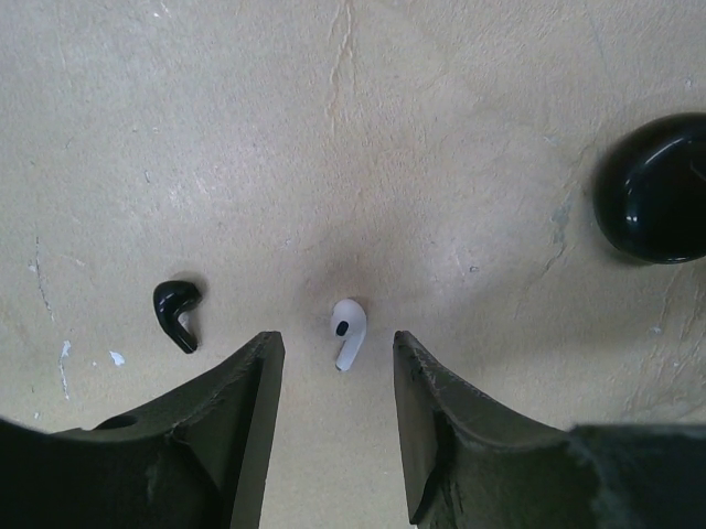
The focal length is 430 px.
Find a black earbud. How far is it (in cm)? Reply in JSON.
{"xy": [177, 313], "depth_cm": 16.4}
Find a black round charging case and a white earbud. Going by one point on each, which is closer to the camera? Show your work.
Black round charging case: pixel (656, 186), depth ≈ 13.4 cm
White earbud: pixel (348, 331), depth ≈ 17.4 cm
Depths: 13.4 < 17.4
Answer: black round charging case
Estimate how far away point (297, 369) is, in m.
0.182
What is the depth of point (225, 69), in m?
0.142
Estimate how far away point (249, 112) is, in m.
0.147
